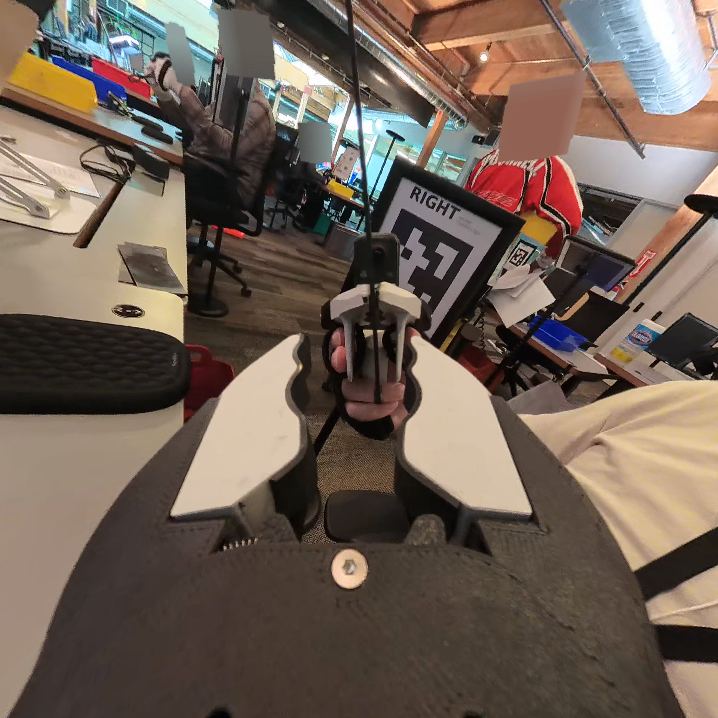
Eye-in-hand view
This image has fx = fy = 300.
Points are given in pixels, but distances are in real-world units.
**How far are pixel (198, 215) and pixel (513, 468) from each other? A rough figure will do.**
About 2.1 meters apart.

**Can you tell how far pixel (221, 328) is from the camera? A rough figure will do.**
About 1.7 meters.

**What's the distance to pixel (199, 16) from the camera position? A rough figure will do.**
4.3 meters, roughly.

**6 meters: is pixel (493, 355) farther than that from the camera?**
no

